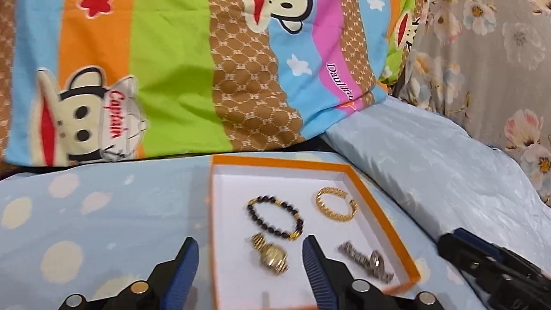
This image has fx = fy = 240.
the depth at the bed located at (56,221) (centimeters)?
Maybe 19.7 centimeters.
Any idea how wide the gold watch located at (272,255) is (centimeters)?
Roughly 2.4 centimeters.
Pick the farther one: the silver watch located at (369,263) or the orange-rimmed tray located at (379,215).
Farther: the orange-rimmed tray
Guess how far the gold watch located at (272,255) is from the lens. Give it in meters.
Its depth is about 0.213 meters.
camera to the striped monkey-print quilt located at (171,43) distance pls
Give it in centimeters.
I'd say 34.6 centimeters.
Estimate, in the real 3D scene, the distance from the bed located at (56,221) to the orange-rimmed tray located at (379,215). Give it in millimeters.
Estimated: 384 millimeters.
